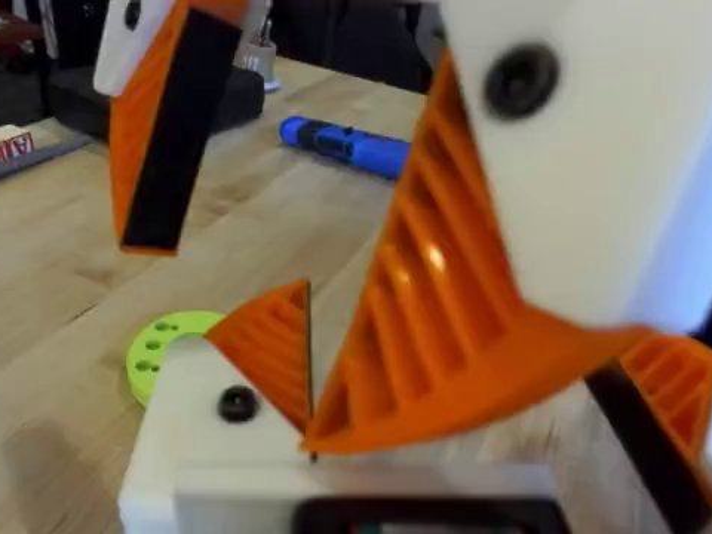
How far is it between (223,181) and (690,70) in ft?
1.868

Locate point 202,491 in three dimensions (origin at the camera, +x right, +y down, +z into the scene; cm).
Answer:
(-2.8, 4.1, 9.7)

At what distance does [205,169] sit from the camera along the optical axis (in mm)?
617

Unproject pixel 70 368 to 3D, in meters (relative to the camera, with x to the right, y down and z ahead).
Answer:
(-0.194, 0.069, 0.351)

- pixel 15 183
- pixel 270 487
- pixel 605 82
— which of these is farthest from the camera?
pixel 15 183

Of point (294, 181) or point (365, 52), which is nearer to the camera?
point (294, 181)

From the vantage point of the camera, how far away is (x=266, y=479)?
0.101 m

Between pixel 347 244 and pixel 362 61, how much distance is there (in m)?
1.431

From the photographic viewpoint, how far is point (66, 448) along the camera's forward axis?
30.3cm

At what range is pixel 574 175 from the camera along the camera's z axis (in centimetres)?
7.5

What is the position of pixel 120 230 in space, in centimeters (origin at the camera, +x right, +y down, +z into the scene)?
(-8.3, -1.3, 18.4)

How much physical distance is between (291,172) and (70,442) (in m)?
0.411

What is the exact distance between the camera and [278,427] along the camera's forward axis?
0.116 m

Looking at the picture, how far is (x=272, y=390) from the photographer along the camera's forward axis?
5.11 inches

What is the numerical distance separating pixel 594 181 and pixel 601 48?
0.017m

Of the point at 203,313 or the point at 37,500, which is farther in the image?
the point at 203,313

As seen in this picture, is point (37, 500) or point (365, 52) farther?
point (365, 52)

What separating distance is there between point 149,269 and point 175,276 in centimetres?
2.5

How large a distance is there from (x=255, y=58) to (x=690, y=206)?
839 millimetres

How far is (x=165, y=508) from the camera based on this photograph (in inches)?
3.76

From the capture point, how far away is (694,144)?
68mm

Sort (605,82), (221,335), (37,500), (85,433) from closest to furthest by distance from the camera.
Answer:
(605,82) < (221,335) < (37,500) < (85,433)

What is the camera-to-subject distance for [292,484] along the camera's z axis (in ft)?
0.329
